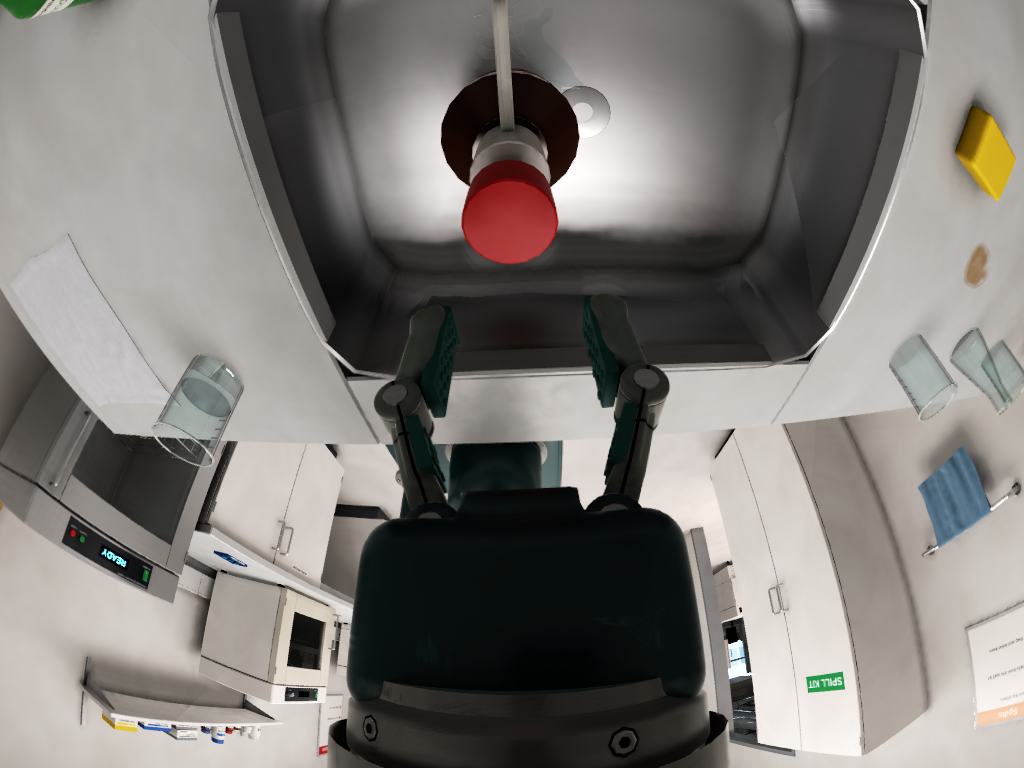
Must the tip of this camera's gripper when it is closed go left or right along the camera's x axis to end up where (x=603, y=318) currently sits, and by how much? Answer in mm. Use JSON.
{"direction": "right", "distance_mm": 24}

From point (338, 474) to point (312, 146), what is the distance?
210.2 centimetres

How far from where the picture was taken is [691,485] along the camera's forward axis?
2619 millimetres

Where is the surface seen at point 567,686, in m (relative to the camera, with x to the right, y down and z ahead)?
(0.008, 0.041, 0.041)

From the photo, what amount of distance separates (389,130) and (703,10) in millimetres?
383

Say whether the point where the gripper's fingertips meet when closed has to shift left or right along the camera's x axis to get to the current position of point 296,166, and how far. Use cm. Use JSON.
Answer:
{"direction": "left", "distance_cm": 19.8}

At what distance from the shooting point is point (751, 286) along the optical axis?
1.489ft

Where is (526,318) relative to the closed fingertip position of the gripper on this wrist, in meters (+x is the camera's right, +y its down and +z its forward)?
(0.015, -0.061, 0.326)

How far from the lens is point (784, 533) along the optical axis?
137.8 cm

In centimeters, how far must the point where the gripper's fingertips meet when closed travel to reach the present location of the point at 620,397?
3.9

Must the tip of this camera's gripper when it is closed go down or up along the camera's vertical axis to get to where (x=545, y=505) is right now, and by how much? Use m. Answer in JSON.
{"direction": "down", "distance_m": 0.036}

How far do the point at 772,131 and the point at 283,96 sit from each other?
540 millimetres

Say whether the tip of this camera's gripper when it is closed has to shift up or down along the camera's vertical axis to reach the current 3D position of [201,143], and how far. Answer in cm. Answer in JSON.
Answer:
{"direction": "up", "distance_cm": 16.9}

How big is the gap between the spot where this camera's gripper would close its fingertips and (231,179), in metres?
0.279

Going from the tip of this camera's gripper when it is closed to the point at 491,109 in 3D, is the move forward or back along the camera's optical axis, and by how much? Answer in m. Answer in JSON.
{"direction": "forward", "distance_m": 0.100}

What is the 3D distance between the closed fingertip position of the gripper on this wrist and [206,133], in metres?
0.295

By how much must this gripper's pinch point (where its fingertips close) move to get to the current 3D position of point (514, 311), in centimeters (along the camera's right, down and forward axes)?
(0.1, -7.1, 33.6)

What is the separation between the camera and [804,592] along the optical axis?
1151 mm

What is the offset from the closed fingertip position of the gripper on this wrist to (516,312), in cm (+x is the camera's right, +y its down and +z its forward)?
(0.3, -7.0, 33.4)

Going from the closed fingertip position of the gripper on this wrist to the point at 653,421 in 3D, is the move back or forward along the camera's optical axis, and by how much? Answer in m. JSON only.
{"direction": "back", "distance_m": 0.030}
